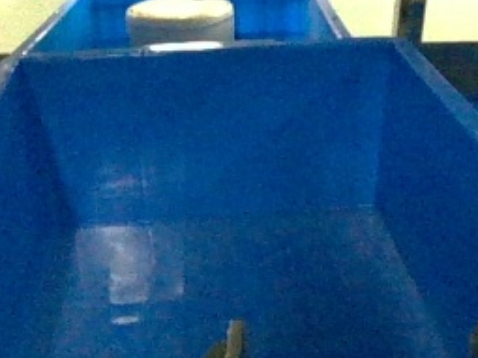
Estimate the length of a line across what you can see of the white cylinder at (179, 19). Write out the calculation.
Real size ~ 13.8 cm
Edges: (126, 22), (233, 17)
Apparent size = sqrt((233 - 126)**2 + (22 - 17)**2) = 107 px
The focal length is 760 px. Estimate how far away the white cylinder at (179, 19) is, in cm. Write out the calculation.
Distance from the camera = focal length * real size / apparent size = 760 * 13.8 / 107 = 98.0 cm
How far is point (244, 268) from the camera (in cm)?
67.2
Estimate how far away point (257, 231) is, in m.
0.717
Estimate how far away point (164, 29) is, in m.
0.966
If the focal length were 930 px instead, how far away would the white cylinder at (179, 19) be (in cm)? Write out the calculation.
Distance from the camera = focal length * real size / apparent size = 930 * 13.8 / 107 = 119.9 cm
